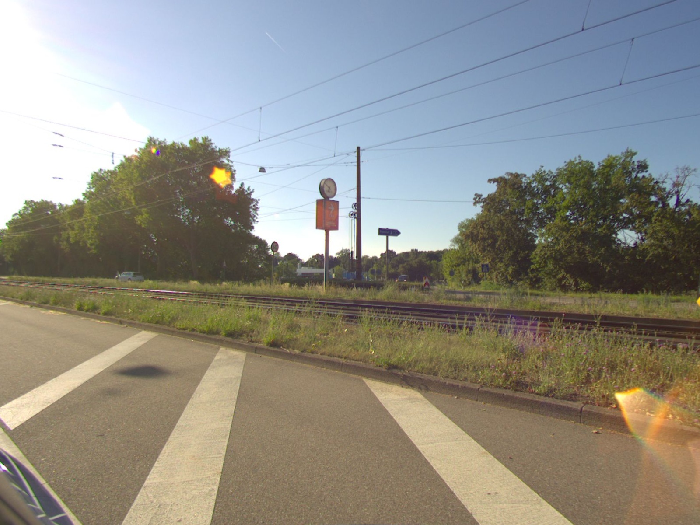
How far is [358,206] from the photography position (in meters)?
37.0

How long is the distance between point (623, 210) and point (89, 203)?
214 feet

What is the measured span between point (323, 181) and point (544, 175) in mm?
28644

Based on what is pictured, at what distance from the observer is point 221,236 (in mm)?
60849

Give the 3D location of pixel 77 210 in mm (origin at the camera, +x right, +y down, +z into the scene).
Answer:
(-43836, -8125, 72167)

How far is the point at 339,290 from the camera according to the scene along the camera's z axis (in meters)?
19.6

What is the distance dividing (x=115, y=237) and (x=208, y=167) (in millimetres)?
21861

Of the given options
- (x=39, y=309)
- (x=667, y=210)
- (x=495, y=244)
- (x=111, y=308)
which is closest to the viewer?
(x=111, y=308)

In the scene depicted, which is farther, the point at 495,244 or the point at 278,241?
the point at 495,244

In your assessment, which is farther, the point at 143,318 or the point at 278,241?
the point at 278,241

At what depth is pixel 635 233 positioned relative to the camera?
31819 mm

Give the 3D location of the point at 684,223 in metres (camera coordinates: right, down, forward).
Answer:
(22.49, -2.56, 28.39)

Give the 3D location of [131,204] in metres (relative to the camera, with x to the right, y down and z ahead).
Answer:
(-29.11, -7.43, 59.42)

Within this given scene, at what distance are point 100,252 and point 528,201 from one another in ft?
235

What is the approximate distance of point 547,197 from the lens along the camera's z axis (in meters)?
40.8

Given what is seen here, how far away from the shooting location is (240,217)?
181 ft

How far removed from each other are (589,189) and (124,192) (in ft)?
183

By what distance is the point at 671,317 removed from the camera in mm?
10183

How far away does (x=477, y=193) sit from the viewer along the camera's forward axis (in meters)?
44.2

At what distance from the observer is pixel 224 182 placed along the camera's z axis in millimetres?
61695

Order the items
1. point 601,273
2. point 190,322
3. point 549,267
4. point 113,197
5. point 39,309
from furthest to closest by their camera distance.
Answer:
point 113,197 > point 549,267 > point 601,273 > point 39,309 > point 190,322

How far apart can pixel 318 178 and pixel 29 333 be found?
1287 cm

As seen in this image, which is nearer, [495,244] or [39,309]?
[39,309]
